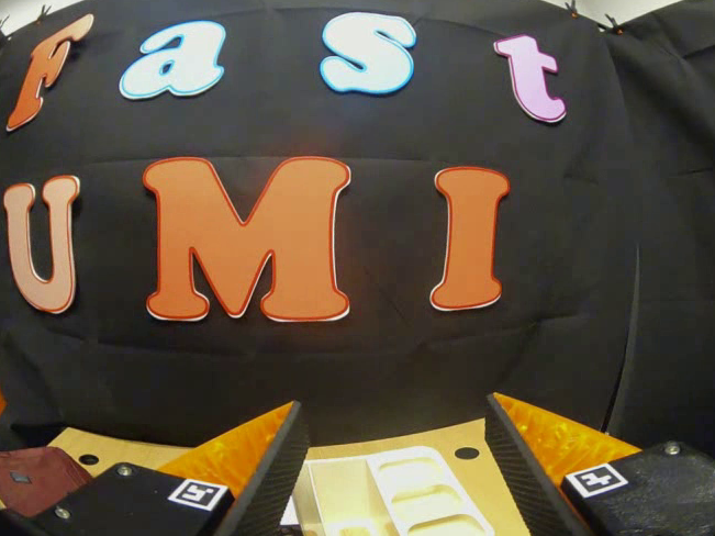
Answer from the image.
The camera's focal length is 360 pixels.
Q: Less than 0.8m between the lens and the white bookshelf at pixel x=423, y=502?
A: yes
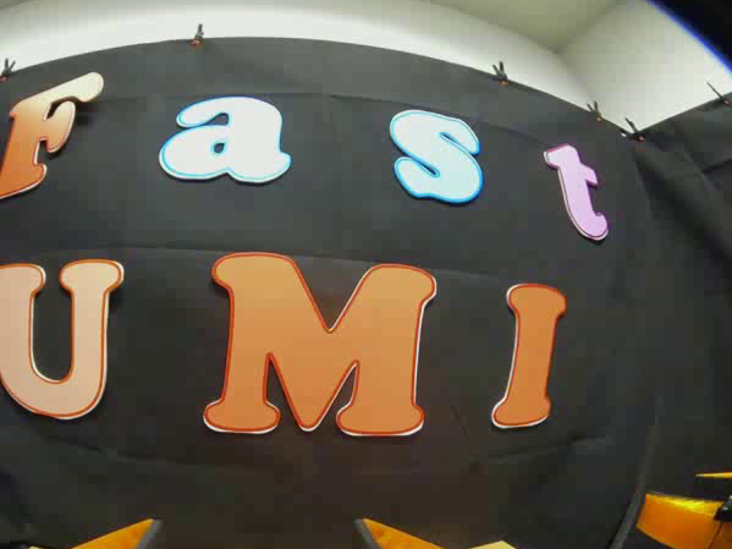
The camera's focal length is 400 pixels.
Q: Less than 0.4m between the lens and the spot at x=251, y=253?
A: no
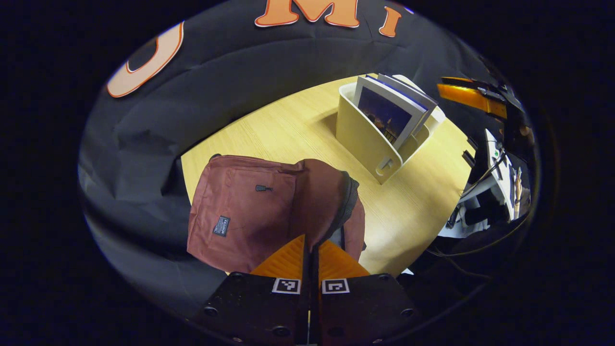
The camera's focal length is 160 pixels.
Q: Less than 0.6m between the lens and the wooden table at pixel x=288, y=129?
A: yes
